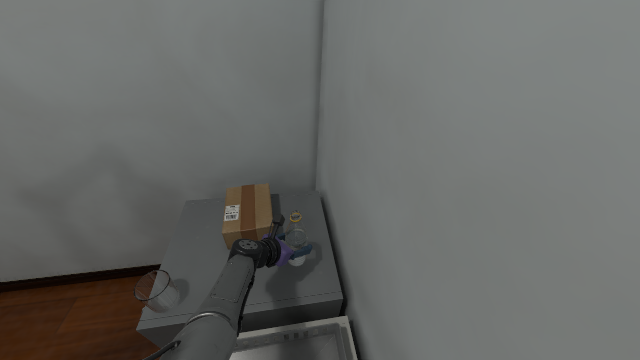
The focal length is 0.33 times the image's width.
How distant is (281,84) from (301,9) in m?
0.249

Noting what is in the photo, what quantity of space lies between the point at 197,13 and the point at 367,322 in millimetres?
993

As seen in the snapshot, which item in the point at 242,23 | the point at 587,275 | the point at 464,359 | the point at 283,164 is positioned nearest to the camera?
the point at 587,275

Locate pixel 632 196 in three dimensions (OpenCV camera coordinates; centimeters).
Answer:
(15.3, 0.8, 11.2)

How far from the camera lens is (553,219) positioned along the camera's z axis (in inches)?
5.77

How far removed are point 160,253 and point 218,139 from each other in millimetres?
927

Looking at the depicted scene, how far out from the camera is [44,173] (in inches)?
37.95

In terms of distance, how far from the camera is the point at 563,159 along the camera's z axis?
139 millimetres

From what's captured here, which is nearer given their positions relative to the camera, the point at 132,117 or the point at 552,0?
the point at 552,0

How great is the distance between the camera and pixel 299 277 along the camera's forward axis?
2.350 feet

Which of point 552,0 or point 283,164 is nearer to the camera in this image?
point 552,0

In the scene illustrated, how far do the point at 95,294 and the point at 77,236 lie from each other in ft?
1.463

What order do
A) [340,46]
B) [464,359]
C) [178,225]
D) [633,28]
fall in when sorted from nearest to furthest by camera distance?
[633,28], [464,359], [340,46], [178,225]

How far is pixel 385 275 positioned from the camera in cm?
41.3

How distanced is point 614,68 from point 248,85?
36.01 inches

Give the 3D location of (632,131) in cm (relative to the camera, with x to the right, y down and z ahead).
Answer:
(15.1, -2.3, 11.1)

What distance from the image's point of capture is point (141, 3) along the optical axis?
0.677 metres

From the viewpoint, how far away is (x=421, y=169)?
28.3 cm

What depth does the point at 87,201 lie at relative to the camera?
1.086 m

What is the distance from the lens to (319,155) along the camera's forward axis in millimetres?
1057

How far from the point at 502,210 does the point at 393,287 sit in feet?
0.841

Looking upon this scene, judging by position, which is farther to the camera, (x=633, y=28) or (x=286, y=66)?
(x=286, y=66)

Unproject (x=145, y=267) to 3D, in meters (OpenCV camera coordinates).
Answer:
(-1.105, 0.554, 1.457)
